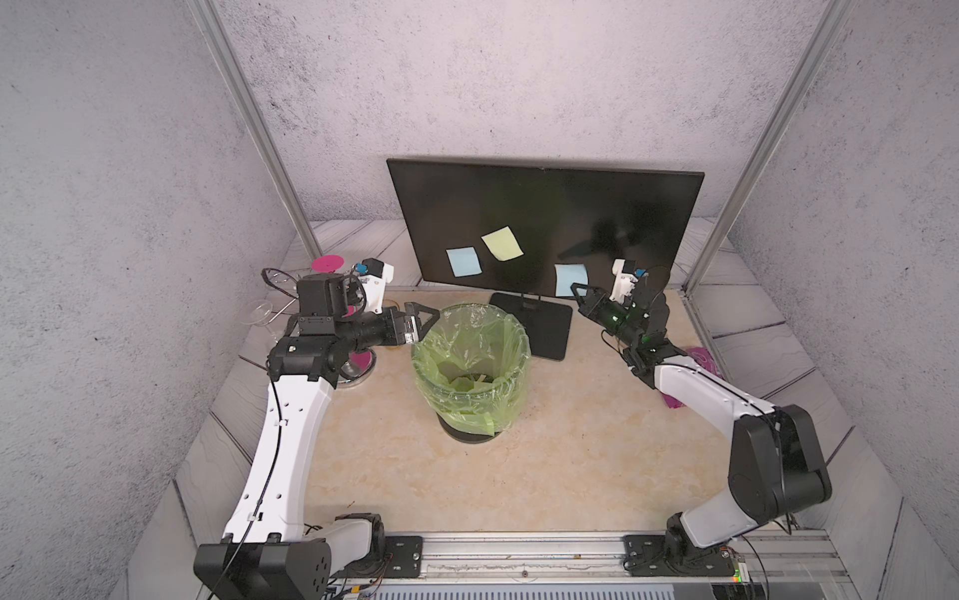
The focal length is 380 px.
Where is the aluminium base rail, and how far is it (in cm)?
(817, 554), 75.8 cm
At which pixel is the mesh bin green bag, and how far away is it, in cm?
(470, 359), 89.2 cm
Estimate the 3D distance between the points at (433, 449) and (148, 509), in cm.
50.2
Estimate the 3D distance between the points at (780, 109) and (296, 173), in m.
1.152
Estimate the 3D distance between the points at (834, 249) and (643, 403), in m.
0.510
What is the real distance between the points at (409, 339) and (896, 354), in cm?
81.2
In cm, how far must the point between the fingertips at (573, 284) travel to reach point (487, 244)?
22.0
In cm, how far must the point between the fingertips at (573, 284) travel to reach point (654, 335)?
22.4
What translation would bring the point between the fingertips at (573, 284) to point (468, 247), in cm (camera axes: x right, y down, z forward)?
-23.8, -9.5, 6.4
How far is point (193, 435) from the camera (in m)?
0.685
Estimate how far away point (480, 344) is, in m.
0.875
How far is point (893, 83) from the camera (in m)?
0.628
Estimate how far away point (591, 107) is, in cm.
85.7
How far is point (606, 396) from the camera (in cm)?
98.5
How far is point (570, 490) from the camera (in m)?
0.833
